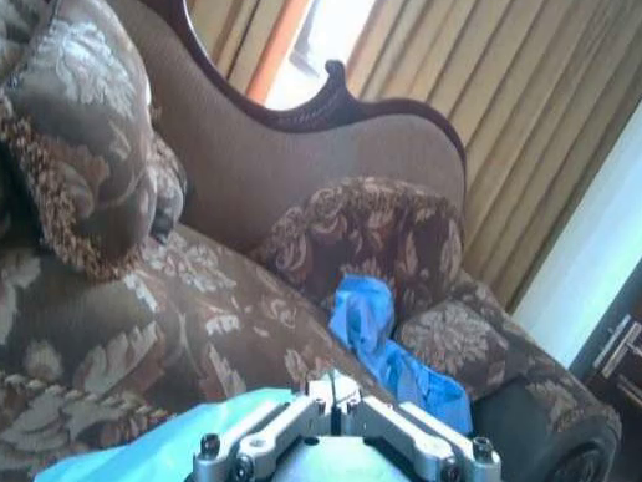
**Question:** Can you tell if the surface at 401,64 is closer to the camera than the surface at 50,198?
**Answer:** No.

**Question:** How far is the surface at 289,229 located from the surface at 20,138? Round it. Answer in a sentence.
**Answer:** The Euclidean distance from the surface at 289,229 to the surface at 20,138 measures 0.8 m.

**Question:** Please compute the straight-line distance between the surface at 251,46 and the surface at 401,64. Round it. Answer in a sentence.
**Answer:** The direct distance between the surface at 251,46 and the surface at 401,64 works out to 0.9 m.

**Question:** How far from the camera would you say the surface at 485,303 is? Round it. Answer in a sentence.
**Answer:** The z-distance from the camera to the surface at 485,303 is 1.6 m.

